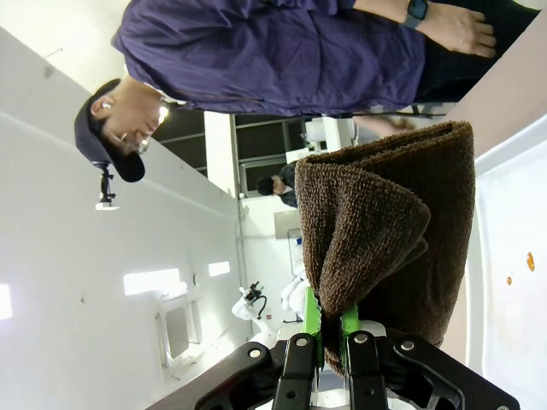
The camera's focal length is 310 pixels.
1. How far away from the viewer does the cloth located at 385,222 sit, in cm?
approximately 9.6 cm
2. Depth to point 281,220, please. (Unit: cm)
approximately 638.5 cm
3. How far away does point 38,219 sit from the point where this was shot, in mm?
approximately 1481 mm
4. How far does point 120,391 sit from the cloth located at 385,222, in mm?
approximately 2494 mm
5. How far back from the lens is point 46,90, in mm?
approximately 1571 mm
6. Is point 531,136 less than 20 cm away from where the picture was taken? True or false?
false
